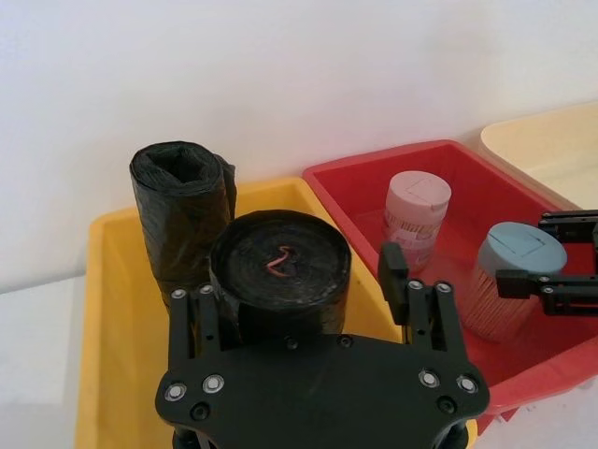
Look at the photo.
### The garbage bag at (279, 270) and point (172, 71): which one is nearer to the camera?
the garbage bag at (279, 270)

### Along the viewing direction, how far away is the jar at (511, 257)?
241 millimetres

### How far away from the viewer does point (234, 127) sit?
297 millimetres

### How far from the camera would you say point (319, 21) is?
280 millimetres

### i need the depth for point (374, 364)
110 millimetres

